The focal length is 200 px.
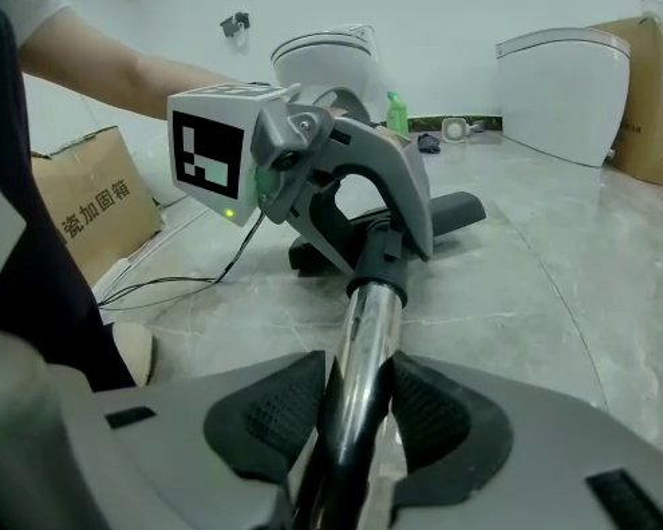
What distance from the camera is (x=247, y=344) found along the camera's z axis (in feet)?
0.699

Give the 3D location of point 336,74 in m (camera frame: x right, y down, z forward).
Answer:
(0.000, -0.584, 0.478)

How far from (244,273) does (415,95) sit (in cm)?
139.5

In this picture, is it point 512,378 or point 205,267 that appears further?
point 205,267

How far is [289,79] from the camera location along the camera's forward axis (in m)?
0.491

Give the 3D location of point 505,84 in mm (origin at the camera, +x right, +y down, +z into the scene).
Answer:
(815, -869, 548)

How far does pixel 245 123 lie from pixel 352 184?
1.539ft

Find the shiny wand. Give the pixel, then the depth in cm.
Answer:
(364, 329), 10.2 cm

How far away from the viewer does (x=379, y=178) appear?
117 millimetres

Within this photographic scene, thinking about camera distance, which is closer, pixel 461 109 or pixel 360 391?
pixel 360 391

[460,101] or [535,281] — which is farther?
[460,101]

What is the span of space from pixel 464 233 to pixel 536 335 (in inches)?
6.79

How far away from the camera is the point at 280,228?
41.2 cm

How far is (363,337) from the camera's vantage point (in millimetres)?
100

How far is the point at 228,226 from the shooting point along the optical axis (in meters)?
0.503

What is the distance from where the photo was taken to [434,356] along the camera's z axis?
151mm

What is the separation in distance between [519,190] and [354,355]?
1.589ft

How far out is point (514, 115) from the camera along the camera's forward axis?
1.871 ft
